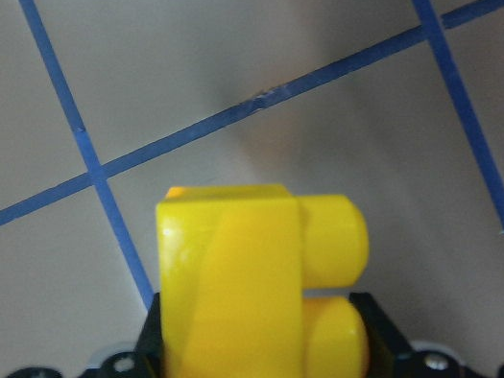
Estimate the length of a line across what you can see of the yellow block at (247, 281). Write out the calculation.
Actual size ≈ 5.5 cm
Edges: (160, 281), (355, 281)
Size in pixels = 355 - 160 = 195 px
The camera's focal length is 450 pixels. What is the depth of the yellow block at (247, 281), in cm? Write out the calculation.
Distance from the camera = focal length × actual size / size in pixels = 450 × 5.5 / 195 = 12.7 cm
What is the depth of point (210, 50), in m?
0.295
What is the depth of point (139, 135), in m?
0.305
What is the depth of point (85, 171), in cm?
31.1
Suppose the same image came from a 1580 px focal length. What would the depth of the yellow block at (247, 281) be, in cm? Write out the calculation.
Distance from the camera = focal length × actual size / size in pixels = 1580 × 5.5 / 195 = 44.6 cm
